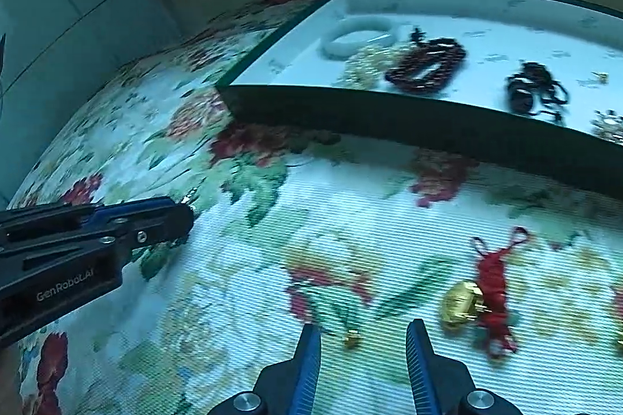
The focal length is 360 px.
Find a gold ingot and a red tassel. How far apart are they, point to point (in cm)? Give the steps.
Gold ingot: at (463, 301), depth ≈ 13.6 cm
Red tassel: at (492, 283), depth ≈ 13.6 cm
Offset across the image ≈ 1.4 cm
Depth offset = 13.6 − 13.6 = 0.0 cm
Distance = √(offset across the image² + depth offset²) = √(1.4² + 0.0²) = 1.4 cm
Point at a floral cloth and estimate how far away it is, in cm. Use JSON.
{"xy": [338, 233], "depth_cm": 17.4}
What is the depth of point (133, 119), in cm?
31.4
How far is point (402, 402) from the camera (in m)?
0.127
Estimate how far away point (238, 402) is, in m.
0.072
